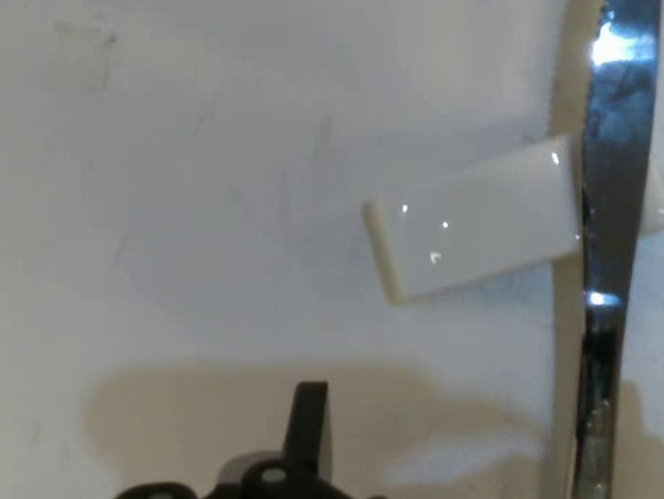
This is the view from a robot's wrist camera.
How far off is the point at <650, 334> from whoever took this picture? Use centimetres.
23.5 centimetres.
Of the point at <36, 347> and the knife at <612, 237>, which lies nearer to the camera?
The knife at <612, 237>.
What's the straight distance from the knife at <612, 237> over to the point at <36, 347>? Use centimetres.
16.3 centimetres.
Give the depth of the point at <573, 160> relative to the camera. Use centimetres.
22.7 centimetres.
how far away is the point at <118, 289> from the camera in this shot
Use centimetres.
25.5 centimetres.
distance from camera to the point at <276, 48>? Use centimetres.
25.6 centimetres.
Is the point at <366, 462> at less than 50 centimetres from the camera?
Yes.
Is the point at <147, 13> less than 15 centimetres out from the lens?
No.
